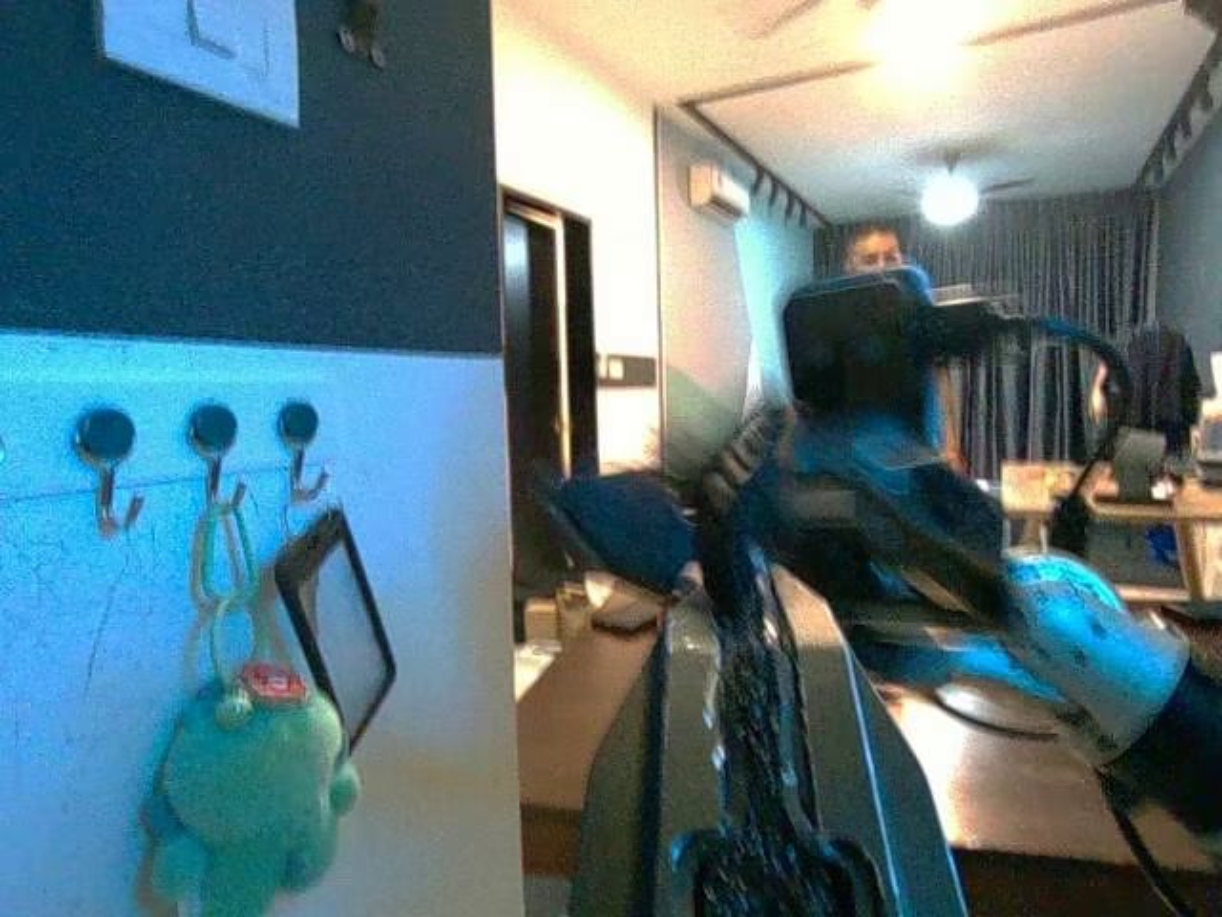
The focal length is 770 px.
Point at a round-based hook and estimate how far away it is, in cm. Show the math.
Pixel: (104, 440)
Edges: (101, 409), (115, 534)
Apparent size = √((115 - 101)² + (534 - 409)²) = 126 px
Actual size ≈ 4.4 cm
Distance = focal length × actual size / apparent size = 770 × 4.4 / 126 = 26.9 cm
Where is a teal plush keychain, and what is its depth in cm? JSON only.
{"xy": [256, 782], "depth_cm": 28.5}
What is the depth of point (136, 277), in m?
0.29
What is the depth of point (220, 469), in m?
0.31
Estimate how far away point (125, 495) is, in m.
0.27
